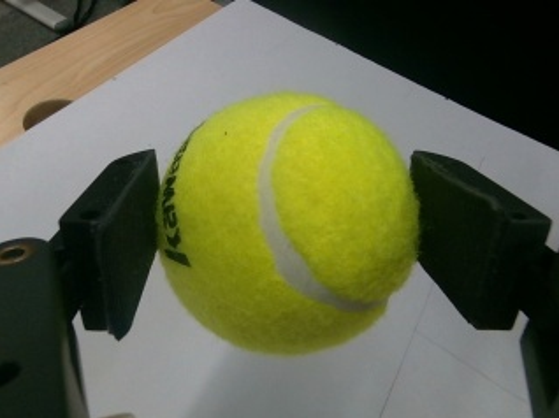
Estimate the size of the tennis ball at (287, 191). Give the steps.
Physical size ≈ 6.5 cm
Endpoints: (287, 93), (287, 353)
Size in pixels = 353 − 93 = 260 px
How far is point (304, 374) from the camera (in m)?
0.212
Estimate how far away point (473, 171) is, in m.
0.093
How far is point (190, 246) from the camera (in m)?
0.092
